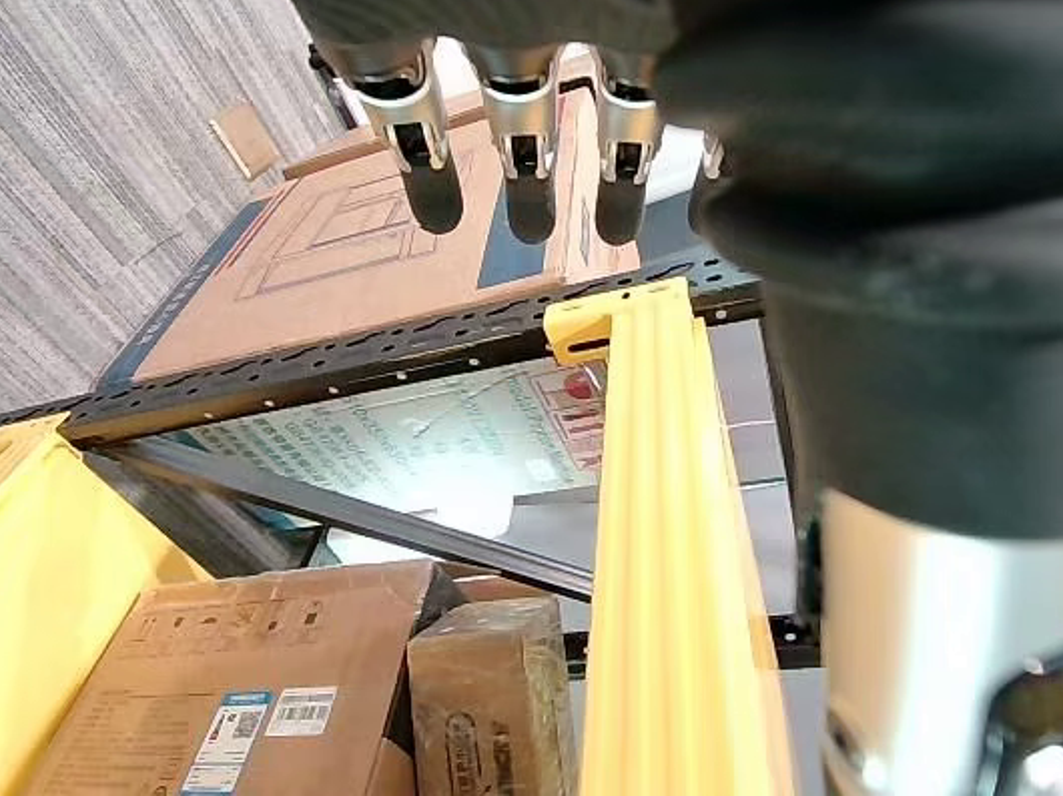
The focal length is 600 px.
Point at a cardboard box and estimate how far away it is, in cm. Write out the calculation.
Location: (486, 666)
Edges: (414, 707), (566, 695)
Size in the image = sqrt((566 - 414)**2 + (707 - 695)**2) = 152 px
Physical size ~ 10.2 cm
Depth = focal length * physical size / size in the image = 600 * 10.2 / 152 = 40.3 cm
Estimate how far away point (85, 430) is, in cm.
46.9
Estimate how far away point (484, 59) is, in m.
0.110
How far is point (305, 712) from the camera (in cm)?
38.2
